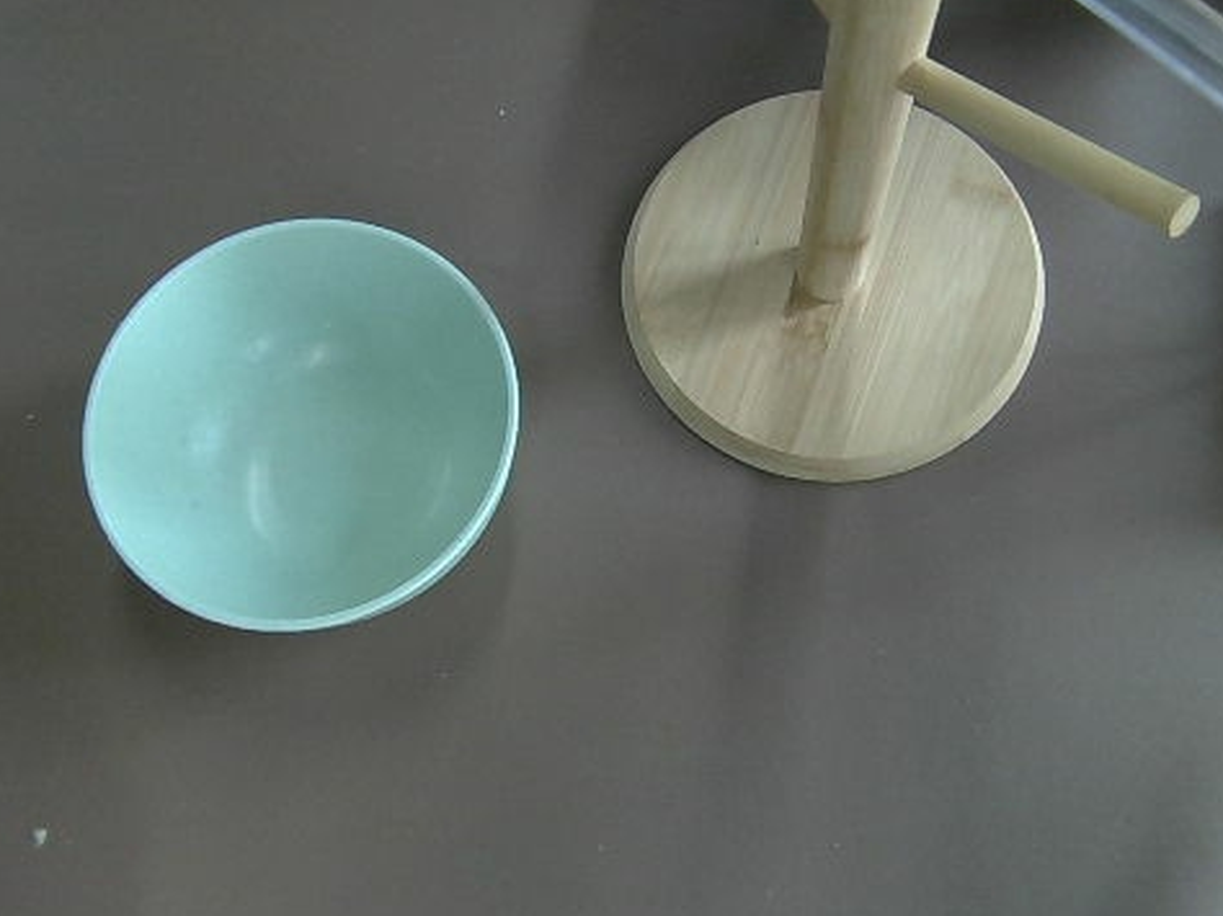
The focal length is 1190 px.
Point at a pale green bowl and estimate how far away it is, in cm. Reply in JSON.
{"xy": [303, 424], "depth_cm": 41.3}
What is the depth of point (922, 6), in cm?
27.8
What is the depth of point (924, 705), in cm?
39.3
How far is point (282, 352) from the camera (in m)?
0.409
